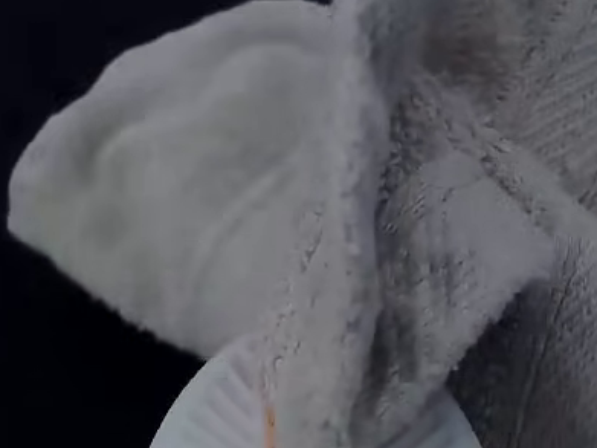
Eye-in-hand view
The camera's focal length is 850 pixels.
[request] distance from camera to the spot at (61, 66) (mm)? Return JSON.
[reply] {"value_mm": 317}
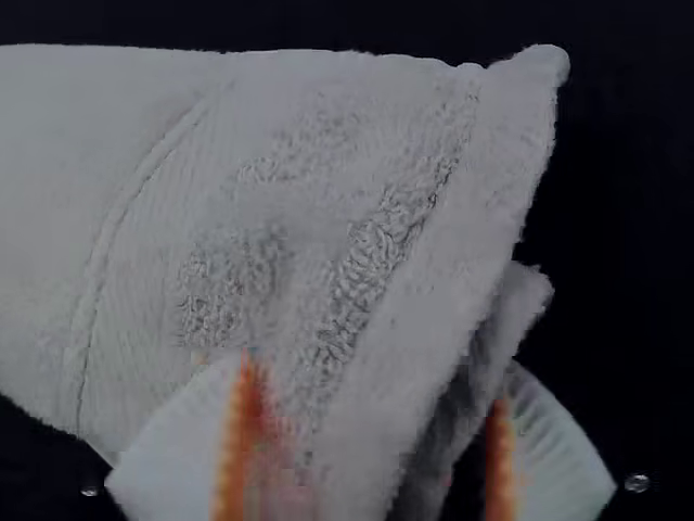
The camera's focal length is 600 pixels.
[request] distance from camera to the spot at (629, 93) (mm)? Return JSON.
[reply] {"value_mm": 119}
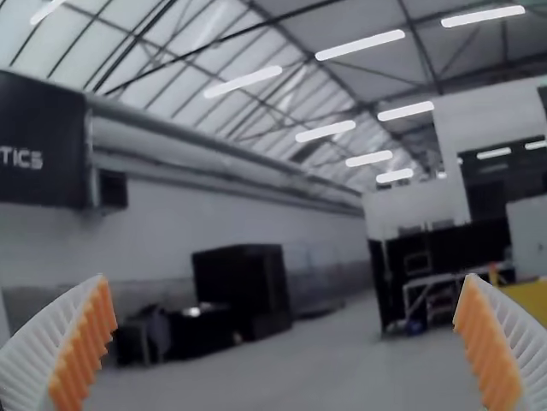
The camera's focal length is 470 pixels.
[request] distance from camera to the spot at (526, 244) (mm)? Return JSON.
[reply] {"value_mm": 5910}
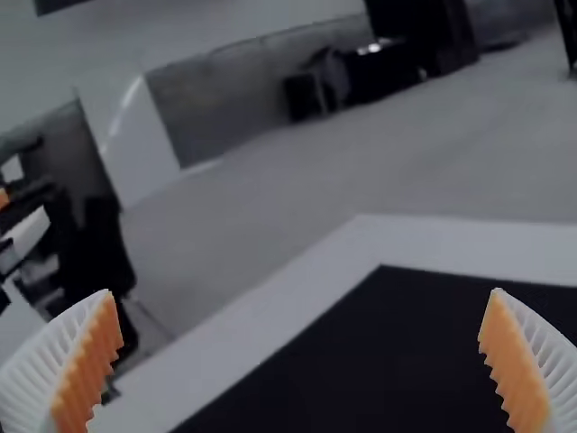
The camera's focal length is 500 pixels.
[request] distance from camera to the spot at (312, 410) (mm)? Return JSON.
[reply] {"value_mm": 667}
